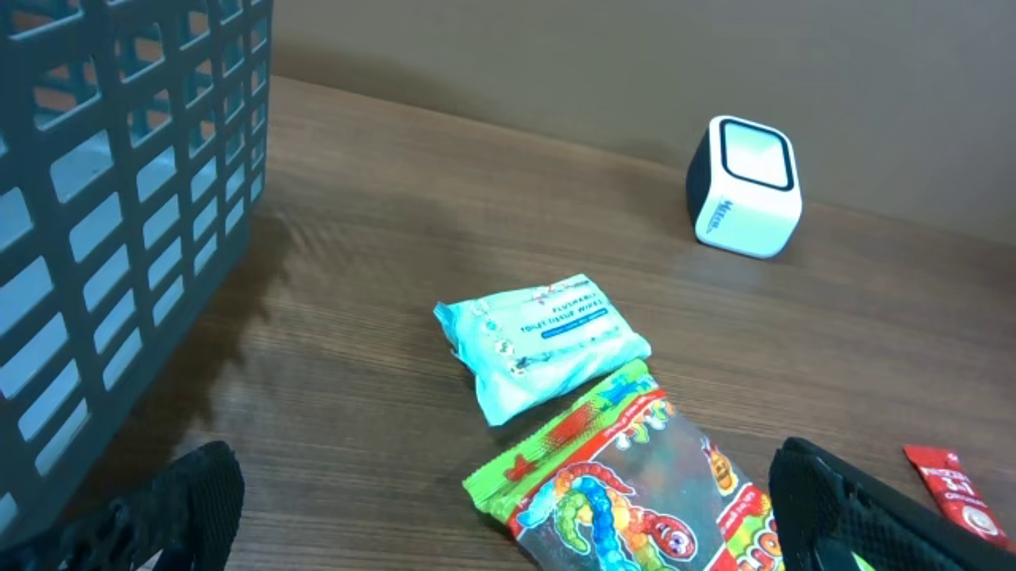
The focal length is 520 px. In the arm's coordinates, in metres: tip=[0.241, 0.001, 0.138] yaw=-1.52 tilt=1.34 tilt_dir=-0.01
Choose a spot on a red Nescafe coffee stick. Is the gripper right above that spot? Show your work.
Red Nescafe coffee stick: pixel (937, 460)
Going straight down, the gripper lands: below the image
Gap right in the image ≈ 0.323 m
Gap up in the image ≈ 0.133 m
Image right, in the arm's axes = (cos(yaw), sin(yaw)) = (cos(-1.52), sin(-1.52)) = (0.051, -0.999)
Image up, in the arm's axes = (-sin(yaw), cos(yaw)) = (0.999, 0.051)
Move = gap right · image right + gap up · image up = 0.323 · (0.051, -0.999) + 0.133 · (0.999, 0.051) = (0.149, -0.316) m
Goal = tip + move = (0.241, 0.001) + (0.149, -0.316) = (0.390, -0.315) m
Distance to move = √(0.149² + (-0.316)²) = 0.349 m
Lined up (within 0.02 m)? 0.349 ≥ 0.02, so no
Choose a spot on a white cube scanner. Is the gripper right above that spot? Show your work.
White cube scanner: pixel (742, 184)
Going straight down, the gripper lands: below the image
Gap right in the image ≈ 0.235 m
Gap up in the image ≈ 0.363 m
Image right, in the arm's axes = (cos(yaw), sin(yaw)) = (cos(-1.52), sin(-1.52)) = (0.051, -0.999)
Image up, in the arm's axes = (-sin(yaw), cos(yaw)) = (0.999, 0.051)
Move = gap right · image right + gap up · image up = 0.235 · (0.051, -0.999) + 0.363 · (0.999, 0.051) = (0.375, -0.216) m
Goal = tip + move = (0.241, 0.001) + (0.375, -0.216) = (0.616, -0.215) m
Distance to move = √(0.375² + (-0.216)²) = 0.433 m
Lined up (within 0.02 m)? 0.433 ≥ 0.02, so no
